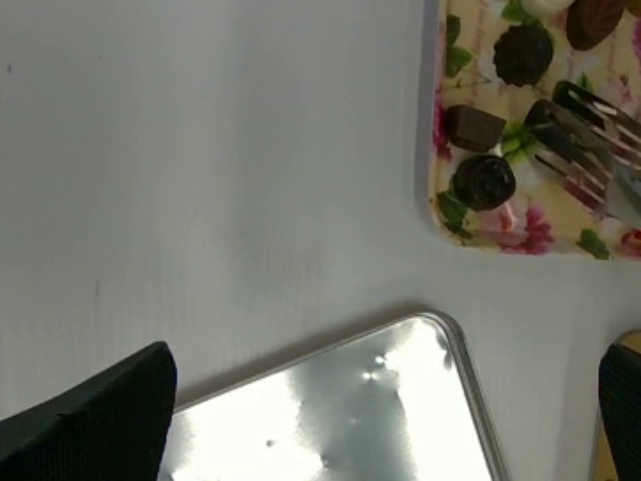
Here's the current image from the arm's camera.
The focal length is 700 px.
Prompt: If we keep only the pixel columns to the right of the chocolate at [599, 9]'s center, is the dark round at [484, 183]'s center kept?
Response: No.

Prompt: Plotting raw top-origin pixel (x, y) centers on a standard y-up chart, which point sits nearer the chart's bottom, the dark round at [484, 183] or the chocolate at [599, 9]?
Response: The chocolate.

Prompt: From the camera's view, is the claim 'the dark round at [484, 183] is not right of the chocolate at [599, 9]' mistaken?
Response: No.

